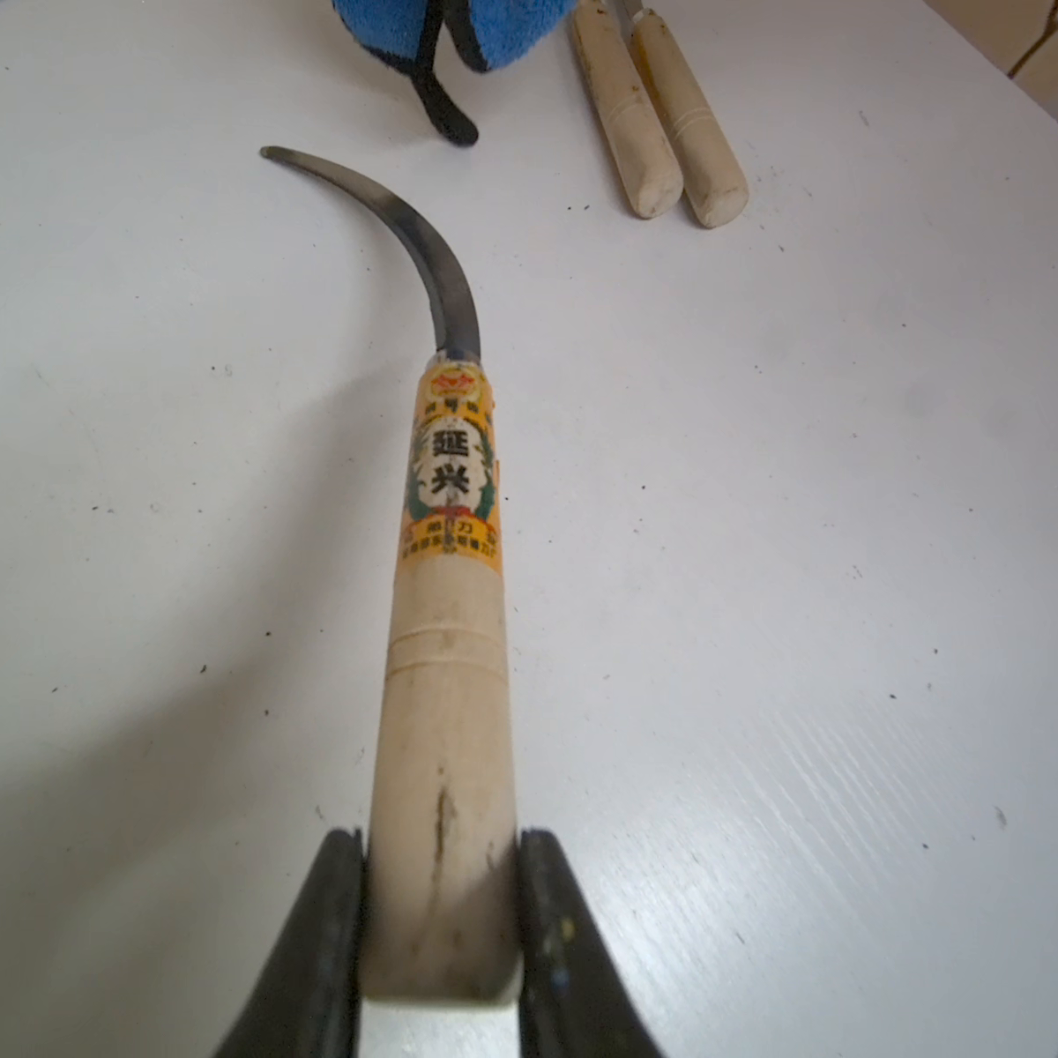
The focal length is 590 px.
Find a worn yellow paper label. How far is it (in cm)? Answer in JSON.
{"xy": [452, 516], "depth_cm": 10.8}
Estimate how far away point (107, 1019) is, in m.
0.138
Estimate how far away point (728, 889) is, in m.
0.177
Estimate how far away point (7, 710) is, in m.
0.156
